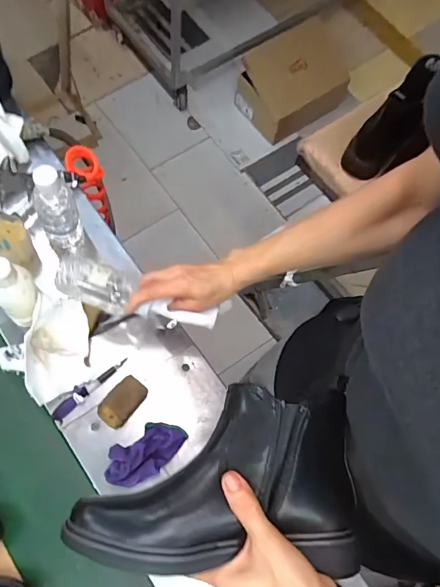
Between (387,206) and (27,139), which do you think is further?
(27,139)

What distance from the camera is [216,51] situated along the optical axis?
7.180ft

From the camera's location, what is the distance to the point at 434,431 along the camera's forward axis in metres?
0.230

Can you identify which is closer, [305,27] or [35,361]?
[35,361]

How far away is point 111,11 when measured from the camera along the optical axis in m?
1.963

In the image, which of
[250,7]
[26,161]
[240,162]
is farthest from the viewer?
[250,7]

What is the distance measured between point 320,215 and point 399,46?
2.007m

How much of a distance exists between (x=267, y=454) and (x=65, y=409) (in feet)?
1.103

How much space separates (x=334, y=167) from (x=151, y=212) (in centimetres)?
100.1

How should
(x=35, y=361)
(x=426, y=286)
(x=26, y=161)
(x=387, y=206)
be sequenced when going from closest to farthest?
(x=426, y=286) < (x=387, y=206) < (x=35, y=361) < (x=26, y=161)

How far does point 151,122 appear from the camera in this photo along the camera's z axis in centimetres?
184.0

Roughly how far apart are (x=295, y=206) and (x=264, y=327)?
21.26 inches

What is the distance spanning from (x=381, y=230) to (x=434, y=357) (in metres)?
0.240

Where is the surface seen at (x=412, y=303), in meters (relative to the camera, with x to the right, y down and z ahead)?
(0.104, 0.009, 0.243)

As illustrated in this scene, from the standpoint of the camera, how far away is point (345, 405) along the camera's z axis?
0.362 meters

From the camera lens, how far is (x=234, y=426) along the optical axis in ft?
1.079

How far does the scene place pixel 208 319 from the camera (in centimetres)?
51.7

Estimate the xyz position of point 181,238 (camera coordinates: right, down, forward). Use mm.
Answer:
(-165, -201, 1659)

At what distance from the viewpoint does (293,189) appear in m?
1.724

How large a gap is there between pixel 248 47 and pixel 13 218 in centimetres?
156.5

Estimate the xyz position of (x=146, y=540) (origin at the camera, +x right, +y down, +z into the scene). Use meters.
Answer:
(-0.058, 0.194, 0.287)

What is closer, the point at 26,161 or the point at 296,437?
the point at 296,437

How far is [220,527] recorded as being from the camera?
0.307 metres
